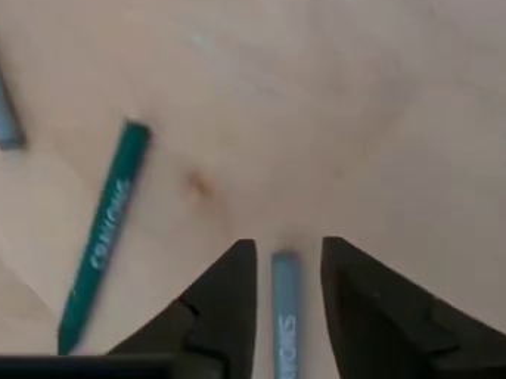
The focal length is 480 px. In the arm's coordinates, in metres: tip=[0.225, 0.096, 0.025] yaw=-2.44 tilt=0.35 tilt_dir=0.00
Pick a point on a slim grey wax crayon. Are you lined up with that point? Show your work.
Slim grey wax crayon: at (285, 335)
Going straight down, the gripper lands at: (310, 218)
Offset right in the image ≈ -0.006 m
Offset up in the image ≈ -0.037 m
Image right, in the arm's axes = (cos(yaw), sin(yaw)) = (cos(-2.44), sin(-2.44)) = (-0.764, -0.645)
Image up, in the arm's axes = (-sin(yaw), cos(yaw)) = (0.645, -0.764)
Move = offset right × image right + offset up × image up = -0.006 × (-0.764, -0.645) + (-0.037) × (0.645, -0.764) = (-0.019, 0.032) m
Goal = tip + move = (0.225, 0.096) + (-0.019, 0.032) = (0.206, 0.128) m
Distance to move = √((-0.019)² + 0.032²) = 0.037 m
Lined up (within 0.02 m)? 0.037 ≥ 0.02, so no
